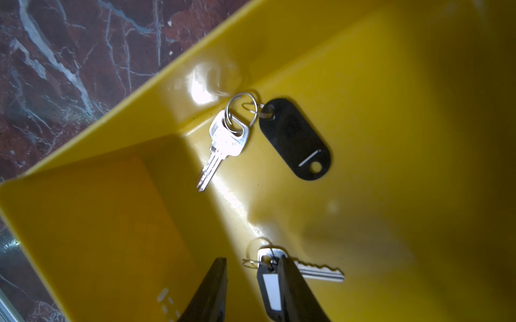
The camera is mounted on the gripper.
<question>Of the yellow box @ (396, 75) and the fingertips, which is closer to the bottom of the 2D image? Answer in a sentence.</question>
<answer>The fingertips are closer to the bottom edge than the yellow box @ (396, 75).</answer>
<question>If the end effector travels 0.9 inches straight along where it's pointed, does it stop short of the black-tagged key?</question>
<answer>yes</answer>
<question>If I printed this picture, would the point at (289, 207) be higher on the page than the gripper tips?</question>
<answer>Yes.</answer>
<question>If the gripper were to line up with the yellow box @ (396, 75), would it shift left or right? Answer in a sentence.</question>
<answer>Relative to my fingers, the yellow box is on my right.</answer>
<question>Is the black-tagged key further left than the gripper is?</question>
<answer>no</answer>
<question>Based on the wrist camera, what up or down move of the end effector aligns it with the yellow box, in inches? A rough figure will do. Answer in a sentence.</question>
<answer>The end-effector-frame vertical offset from the gripper line to the yellow box comes out to 3 inches up.</answer>
